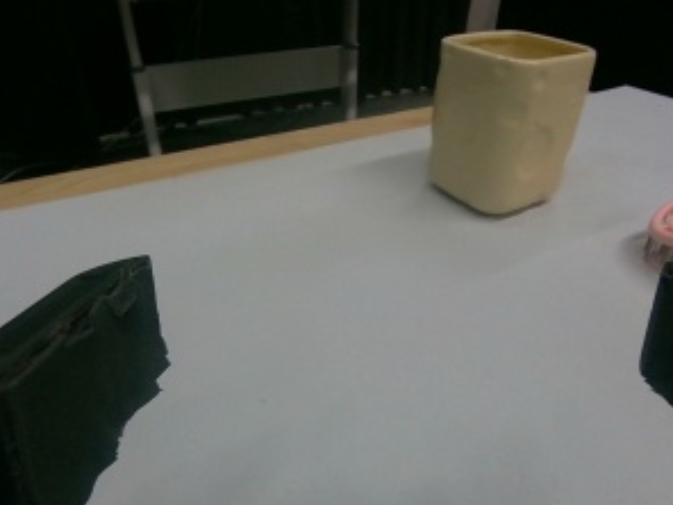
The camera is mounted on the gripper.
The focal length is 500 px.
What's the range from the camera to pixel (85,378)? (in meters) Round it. ~0.07 meters.
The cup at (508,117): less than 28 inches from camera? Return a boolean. True
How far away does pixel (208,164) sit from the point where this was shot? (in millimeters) ~476 millimeters.
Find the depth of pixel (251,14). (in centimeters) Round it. ~182 centimeters.
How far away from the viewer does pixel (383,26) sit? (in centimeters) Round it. ~228 centimeters.
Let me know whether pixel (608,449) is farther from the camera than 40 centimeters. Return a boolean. False
